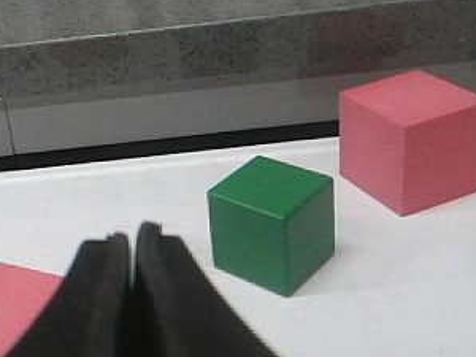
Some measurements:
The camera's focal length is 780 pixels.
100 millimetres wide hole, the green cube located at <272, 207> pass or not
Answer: yes
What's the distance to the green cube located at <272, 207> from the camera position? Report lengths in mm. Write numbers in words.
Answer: three hundred ninety-four millimetres
